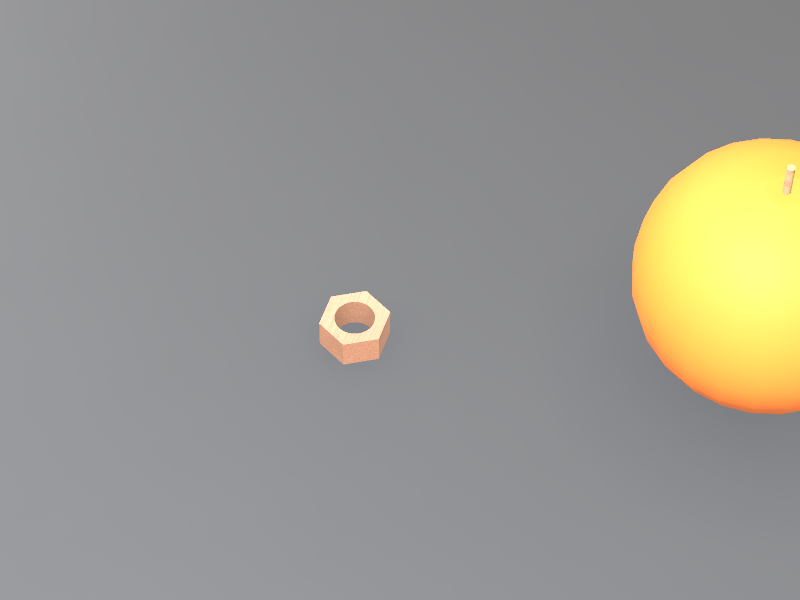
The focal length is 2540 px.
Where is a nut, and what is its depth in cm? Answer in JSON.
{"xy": [351, 313], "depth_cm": 78.6}
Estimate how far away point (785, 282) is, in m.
0.71
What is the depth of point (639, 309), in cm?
74.8
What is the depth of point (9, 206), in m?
0.82
